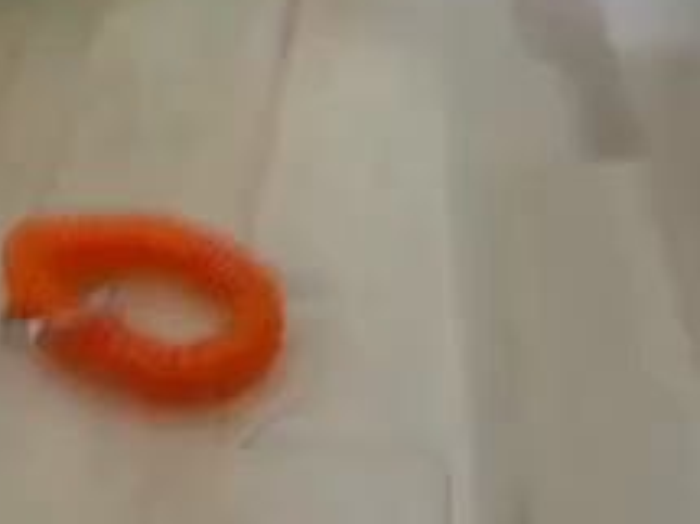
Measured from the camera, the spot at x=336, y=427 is 19.8cm away.
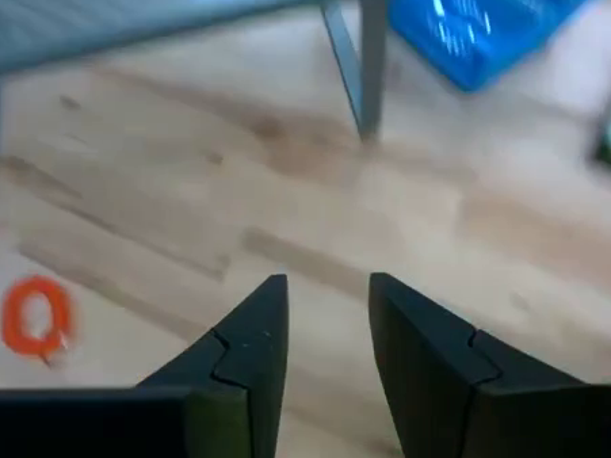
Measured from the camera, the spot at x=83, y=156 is 35.3cm away.
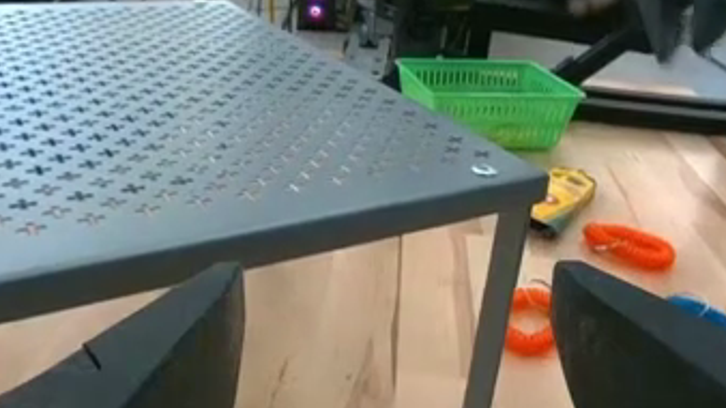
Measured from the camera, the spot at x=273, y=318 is 37.9cm away.
